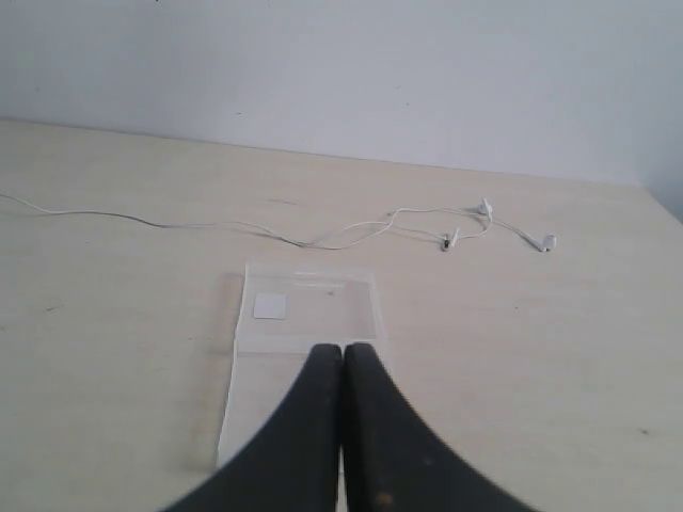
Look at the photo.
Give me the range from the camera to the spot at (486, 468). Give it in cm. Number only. 32.8
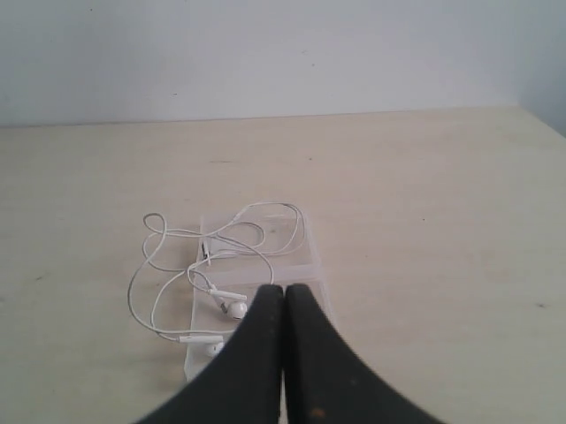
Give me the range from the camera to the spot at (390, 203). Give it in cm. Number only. 49.1
